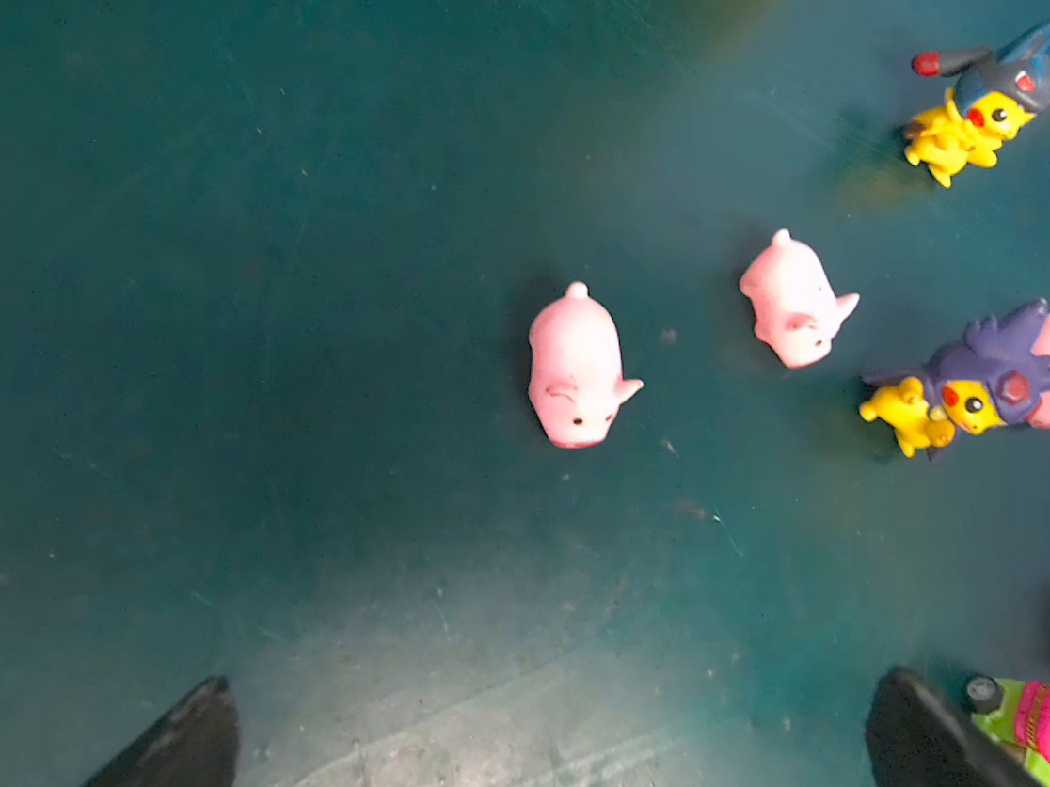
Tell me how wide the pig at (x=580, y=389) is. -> 32 millimetres or so.
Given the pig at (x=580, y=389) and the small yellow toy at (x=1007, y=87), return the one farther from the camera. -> It would be the small yellow toy.
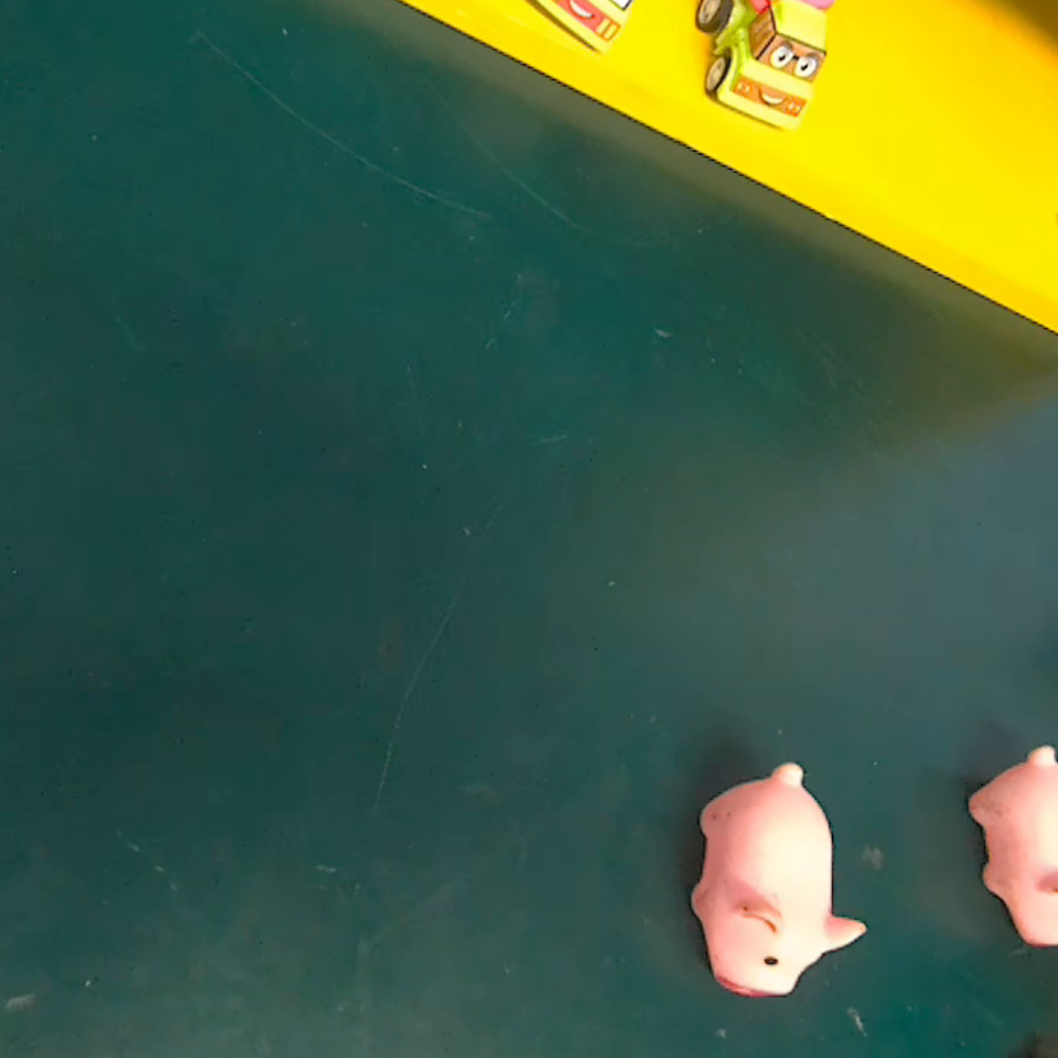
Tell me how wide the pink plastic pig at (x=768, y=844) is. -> 33 millimetres or so.
